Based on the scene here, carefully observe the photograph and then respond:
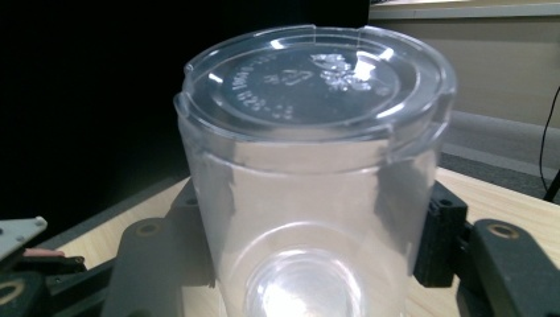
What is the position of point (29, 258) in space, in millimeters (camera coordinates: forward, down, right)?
(248, 87, -217)

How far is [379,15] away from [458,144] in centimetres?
79.3

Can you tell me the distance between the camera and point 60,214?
2.172 feet

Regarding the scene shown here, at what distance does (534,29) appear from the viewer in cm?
107.8

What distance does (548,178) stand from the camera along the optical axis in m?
1.229

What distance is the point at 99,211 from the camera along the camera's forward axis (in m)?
0.714

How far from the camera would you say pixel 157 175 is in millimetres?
770

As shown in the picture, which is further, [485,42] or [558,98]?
[485,42]

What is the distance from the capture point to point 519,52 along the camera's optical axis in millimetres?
1138

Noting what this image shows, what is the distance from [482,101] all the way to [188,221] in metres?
1.597

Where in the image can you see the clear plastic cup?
[311,192]

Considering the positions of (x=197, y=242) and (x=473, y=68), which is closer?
(x=197, y=242)

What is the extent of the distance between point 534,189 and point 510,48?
2.058 ft

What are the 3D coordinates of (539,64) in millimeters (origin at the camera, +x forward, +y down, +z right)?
(1109, -366, 1010)

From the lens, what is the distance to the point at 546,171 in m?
1.220

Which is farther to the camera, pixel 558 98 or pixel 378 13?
pixel 378 13

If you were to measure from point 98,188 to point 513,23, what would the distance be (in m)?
1.535

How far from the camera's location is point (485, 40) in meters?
1.201
